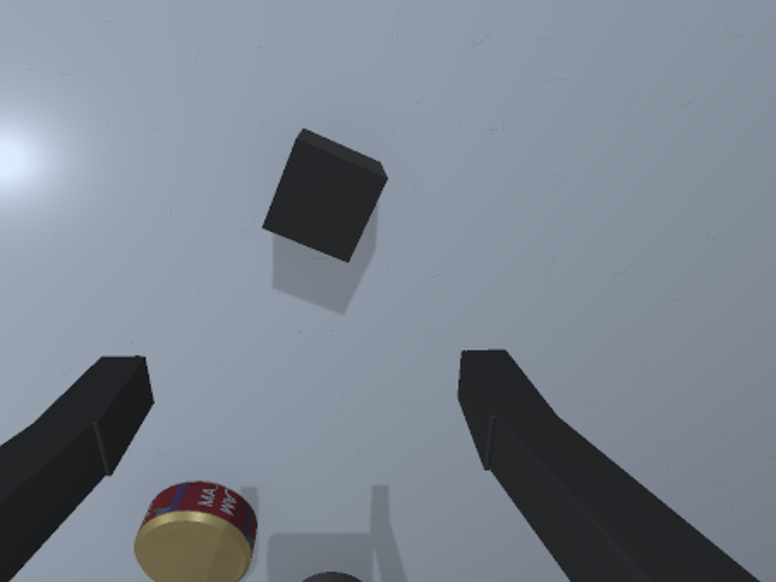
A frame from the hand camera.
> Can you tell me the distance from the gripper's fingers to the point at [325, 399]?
22.7 cm
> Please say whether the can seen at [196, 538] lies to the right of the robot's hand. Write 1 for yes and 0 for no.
0
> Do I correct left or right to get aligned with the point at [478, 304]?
right
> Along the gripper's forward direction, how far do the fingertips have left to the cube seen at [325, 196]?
13.1 cm
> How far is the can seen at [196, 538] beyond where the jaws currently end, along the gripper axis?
14.7 cm
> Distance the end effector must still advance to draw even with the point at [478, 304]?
17.9 cm
